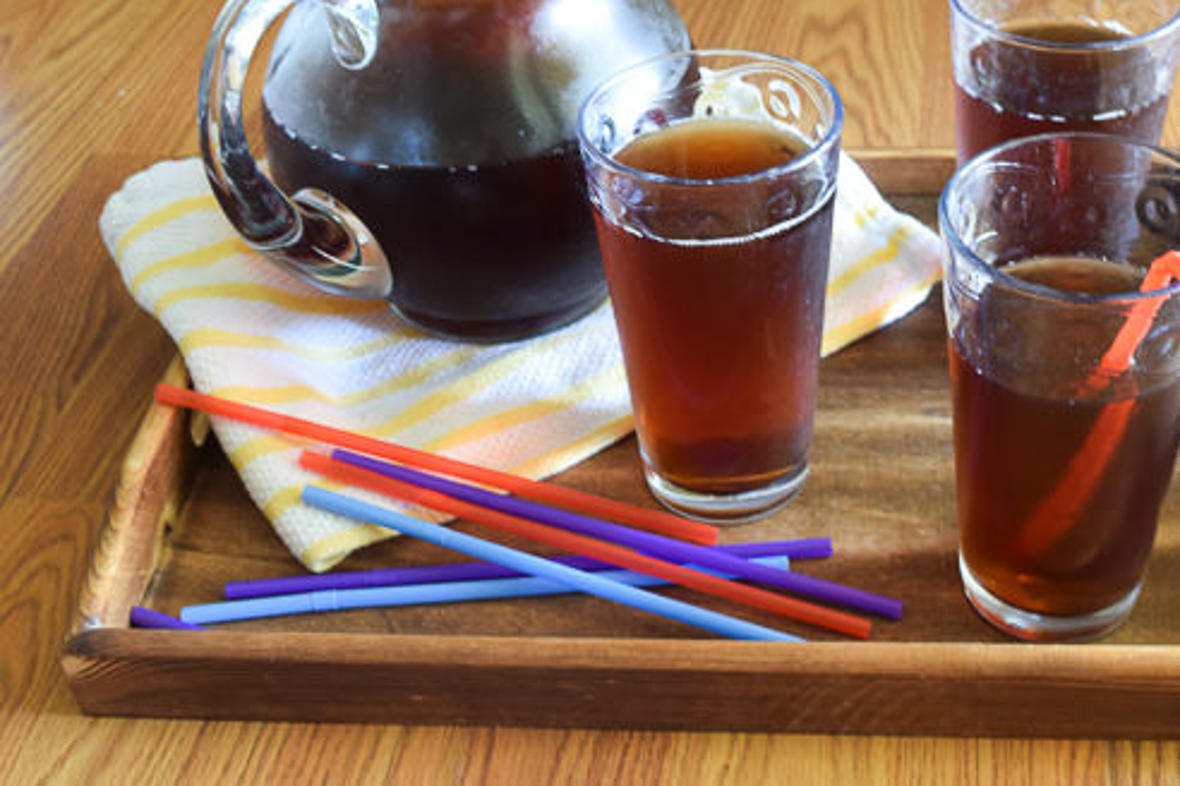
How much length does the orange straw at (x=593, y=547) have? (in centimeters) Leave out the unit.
18.7

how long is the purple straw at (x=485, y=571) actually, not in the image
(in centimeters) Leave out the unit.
19.6

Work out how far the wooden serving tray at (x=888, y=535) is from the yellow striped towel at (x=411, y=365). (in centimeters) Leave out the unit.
18.9

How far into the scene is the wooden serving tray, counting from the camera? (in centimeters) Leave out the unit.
78.5

